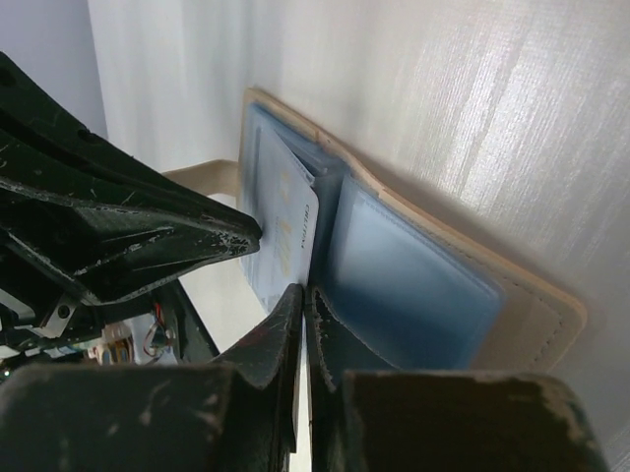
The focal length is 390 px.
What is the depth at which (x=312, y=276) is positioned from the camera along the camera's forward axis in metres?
0.151

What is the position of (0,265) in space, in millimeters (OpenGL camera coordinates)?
(-128, -10, -155)

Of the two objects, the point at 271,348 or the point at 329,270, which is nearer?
the point at 271,348

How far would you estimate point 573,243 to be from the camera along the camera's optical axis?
0.080 meters

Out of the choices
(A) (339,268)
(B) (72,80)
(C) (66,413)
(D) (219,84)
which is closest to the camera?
(C) (66,413)

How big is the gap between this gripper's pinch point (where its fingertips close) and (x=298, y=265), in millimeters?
11

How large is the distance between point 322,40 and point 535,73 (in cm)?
7.7

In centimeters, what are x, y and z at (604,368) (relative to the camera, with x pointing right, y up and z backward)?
(6.0, -2.7, -7.9)

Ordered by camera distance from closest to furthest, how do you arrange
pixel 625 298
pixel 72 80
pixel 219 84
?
pixel 625 298, pixel 219 84, pixel 72 80

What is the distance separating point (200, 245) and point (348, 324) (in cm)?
7.5

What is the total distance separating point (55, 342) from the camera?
1.249 feet

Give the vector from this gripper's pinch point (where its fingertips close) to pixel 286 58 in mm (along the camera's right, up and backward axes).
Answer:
(-7, 92, -3)

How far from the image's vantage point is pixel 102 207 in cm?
14.6

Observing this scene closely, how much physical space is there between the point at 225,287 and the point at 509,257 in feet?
0.704

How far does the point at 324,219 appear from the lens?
13.9 cm

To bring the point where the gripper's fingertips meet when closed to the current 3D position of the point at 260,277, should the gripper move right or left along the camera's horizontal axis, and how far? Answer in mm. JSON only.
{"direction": "left", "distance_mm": 24}

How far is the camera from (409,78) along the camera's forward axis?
10.5 centimetres

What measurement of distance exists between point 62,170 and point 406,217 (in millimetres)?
126

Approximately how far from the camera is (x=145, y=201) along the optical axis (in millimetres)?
153

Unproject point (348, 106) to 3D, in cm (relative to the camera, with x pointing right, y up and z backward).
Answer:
(1.1, 4.4, -12.8)

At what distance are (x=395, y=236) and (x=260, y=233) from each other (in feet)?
0.250

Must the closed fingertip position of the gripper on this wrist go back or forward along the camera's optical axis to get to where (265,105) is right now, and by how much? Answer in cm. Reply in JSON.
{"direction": "forward", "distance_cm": 2.1}

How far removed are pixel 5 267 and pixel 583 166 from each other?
0.653ft

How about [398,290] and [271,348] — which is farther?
[398,290]

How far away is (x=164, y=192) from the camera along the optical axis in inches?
6.30

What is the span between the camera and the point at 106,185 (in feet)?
0.488

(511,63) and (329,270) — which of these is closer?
(511,63)
